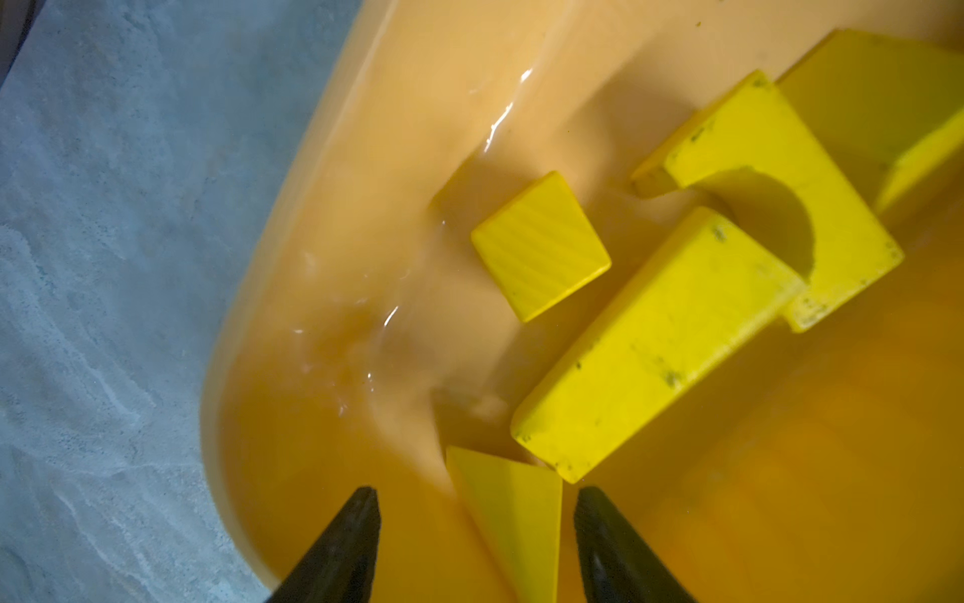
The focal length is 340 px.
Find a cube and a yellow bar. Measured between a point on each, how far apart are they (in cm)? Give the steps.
Cube: at (540, 244), depth ≈ 9.5 cm
Yellow bar: at (652, 339), depth ≈ 10.2 cm
Offset across the image ≈ 4.3 cm
Depth offset = 10.2 − 9.5 = 0.7 cm
Distance = √(offset across the image² + depth offset²) = √(4.3² + 0.7²) = 4.4 cm
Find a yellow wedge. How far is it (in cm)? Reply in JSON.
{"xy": [514, 527], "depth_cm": 11.4}
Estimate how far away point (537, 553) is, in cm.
11.1
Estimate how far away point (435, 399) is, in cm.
13.9
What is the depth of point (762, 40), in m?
0.10
